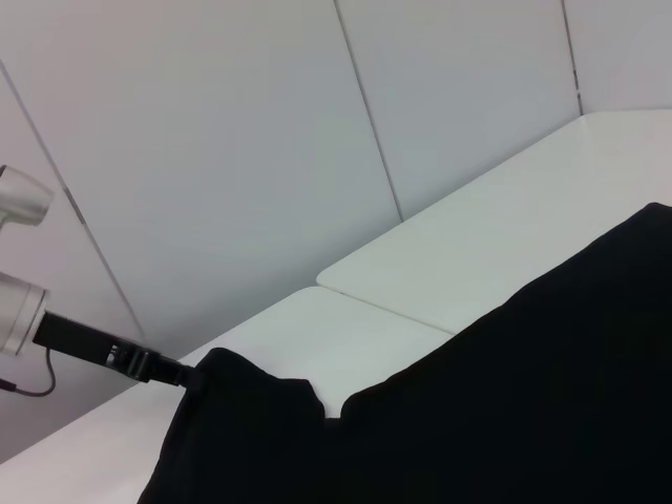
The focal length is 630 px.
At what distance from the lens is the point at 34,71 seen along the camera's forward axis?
0.66 metres

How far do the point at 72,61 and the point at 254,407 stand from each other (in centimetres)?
40.8

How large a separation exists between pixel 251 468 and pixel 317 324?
0.741 feet

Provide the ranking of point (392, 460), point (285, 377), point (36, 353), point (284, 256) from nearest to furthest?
1. point (392, 460)
2. point (285, 377)
3. point (36, 353)
4. point (284, 256)

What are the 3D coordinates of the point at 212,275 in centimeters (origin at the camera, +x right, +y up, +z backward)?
(-16.3, -2.7, -80.0)

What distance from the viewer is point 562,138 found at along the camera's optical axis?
985 millimetres

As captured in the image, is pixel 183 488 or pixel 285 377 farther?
pixel 285 377

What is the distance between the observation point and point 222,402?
1.889 feet

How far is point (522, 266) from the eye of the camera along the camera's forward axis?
0.67 m

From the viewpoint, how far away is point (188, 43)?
72.1 centimetres

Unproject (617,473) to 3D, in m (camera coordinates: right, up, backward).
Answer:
(0.168, -0.133, -0.391)

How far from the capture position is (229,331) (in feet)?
2.52

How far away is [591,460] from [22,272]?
0.59 meters

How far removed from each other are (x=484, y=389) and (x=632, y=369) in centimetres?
10.8

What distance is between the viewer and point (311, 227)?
2.787ft

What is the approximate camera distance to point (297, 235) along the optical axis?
843mm

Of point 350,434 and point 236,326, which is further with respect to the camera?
point 236,326

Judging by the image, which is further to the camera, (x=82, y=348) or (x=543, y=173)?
(x=543, y=173)

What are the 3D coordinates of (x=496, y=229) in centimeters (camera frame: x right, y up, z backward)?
(18.7, 3.0, -77.3)

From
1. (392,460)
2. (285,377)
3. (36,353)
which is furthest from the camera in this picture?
(36,353)

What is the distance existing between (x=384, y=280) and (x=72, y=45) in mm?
421

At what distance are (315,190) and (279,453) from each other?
1.342ft

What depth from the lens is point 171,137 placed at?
0.74 m
